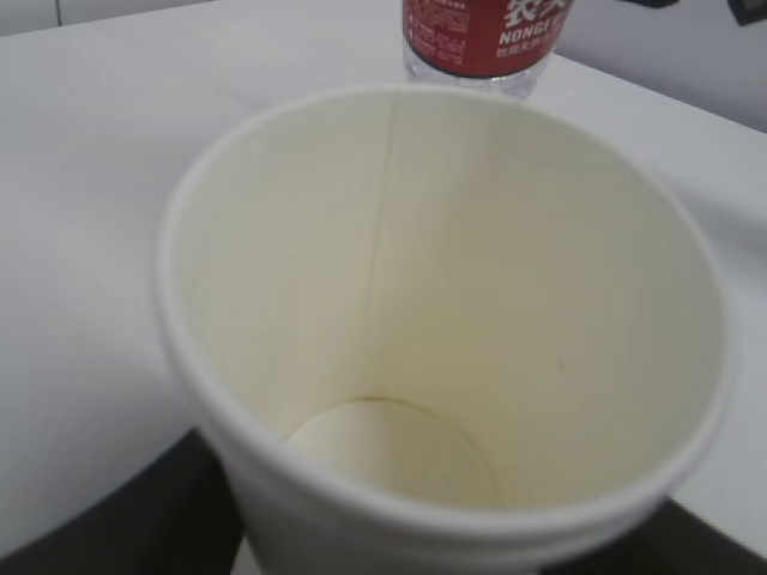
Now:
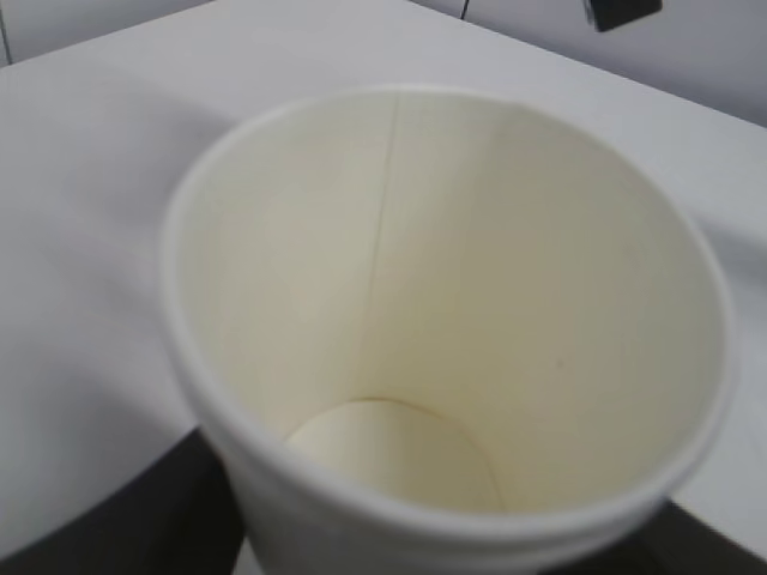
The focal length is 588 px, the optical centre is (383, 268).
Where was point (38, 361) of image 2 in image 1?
[79, 271]
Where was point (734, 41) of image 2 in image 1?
[761, 58]
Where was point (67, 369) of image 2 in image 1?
[107, 281]
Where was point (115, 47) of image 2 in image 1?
[160, 22]
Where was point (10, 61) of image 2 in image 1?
[59, 24]
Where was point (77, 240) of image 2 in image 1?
[119, 174]
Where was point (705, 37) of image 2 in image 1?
[733, 54]
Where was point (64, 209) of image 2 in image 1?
[107, 148]
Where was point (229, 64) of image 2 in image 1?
[268, 45]
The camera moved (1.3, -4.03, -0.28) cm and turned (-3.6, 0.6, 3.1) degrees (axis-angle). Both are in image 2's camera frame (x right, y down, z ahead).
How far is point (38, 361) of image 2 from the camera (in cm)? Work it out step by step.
In image 1: (79, 271)
Lens distortion: small
Without the rotation = (79, 271) rotated by (3.6, -0.6, -3.1) degrees = (71, 251)
Disparity in y = 251 - 361 = -110 px
Pixels from centre = 251 - 268 = -17 px
Depth = (focal length · move down - pixels from centre · move ahead) / disparity = (588 · (-4.03) - (-17) · (-0.28)) / (-110) = (-2369.64 - 4.76) / (-110) = -2374.4 / (-110) = 21.6 cm
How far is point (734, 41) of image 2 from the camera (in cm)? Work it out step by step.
In image 1: (761, 58)
Lens distortion: small
Without the rotation = (761, 58) rotated by (3.6, -0.6, -3.1) degrees = (749, -4)
Disparity in y = -4 - 41 = -45 px
Pixels from centre = -4 - 268 = -272 px
Depth = (focal length · move down - pixels from centre · move ahead) / disparity = (588 · (-4.03) - (-272) · (-0.28)) / (-45) = (-2369.64 - 76.16) / (-45) = -2445.8 / (-45) = 54.4 cm
